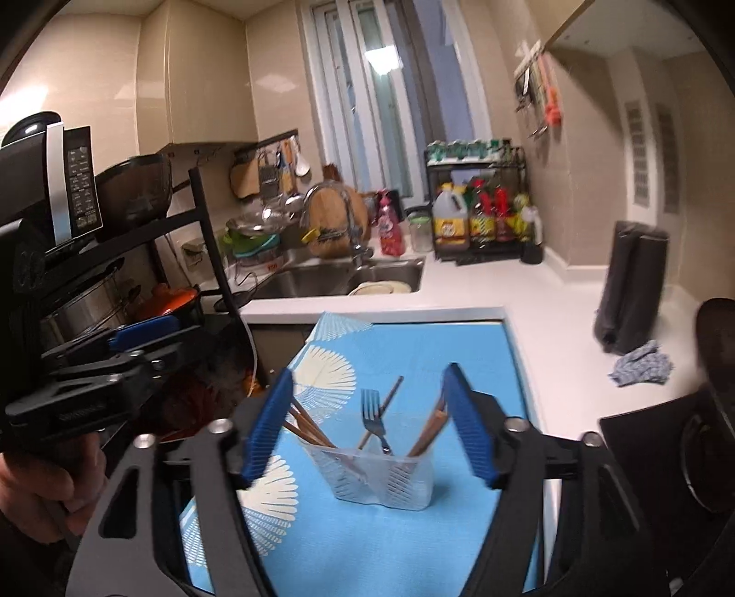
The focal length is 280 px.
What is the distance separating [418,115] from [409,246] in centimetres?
62.3

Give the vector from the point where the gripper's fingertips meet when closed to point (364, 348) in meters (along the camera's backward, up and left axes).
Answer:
(-0.539, -0.079, 0.009)

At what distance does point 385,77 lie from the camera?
1.017m

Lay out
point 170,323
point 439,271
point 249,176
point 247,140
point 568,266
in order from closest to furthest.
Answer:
point 170,323 → point 568,266 → point 439,271 → point 247,140 → point 249,176

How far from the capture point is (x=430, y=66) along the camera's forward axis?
0.931m

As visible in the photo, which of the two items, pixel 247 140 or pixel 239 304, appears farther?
pixel 247 140

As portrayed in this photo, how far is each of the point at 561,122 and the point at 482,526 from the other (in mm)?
888

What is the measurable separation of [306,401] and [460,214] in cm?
82.2

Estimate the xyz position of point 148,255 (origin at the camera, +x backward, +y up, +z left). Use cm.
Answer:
(-83.8, 17.3, 84.5)

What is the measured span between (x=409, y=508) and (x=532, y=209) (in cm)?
92.3

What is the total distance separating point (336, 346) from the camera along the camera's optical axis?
2.254ft

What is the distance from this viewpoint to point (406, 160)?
46.24 inches

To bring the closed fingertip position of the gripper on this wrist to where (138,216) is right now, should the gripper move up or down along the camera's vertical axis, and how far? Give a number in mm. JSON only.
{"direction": "up", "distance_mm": 256}

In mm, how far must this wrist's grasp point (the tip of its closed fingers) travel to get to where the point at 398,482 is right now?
240

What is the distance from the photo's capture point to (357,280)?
1128 mm

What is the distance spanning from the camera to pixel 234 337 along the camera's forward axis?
35.17 inches

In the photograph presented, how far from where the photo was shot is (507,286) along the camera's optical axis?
0.750m

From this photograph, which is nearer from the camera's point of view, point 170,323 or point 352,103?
point 170,323

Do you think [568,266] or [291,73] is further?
[291,73]

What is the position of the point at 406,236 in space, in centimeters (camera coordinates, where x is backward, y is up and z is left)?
(-124.0, 28.6, -17.4)

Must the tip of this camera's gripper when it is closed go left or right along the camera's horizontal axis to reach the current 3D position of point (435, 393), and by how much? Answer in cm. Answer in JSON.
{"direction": "right", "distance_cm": 12.8}

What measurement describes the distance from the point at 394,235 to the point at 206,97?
102.6 cm

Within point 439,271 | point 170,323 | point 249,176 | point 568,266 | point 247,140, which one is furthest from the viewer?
point 249,176

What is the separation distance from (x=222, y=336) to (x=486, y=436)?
2.875 feet

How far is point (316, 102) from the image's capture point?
109.8 cm

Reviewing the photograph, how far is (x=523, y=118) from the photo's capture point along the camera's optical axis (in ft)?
2.556

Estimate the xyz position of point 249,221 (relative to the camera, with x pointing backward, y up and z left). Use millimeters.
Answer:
(-1150, 353, 529)
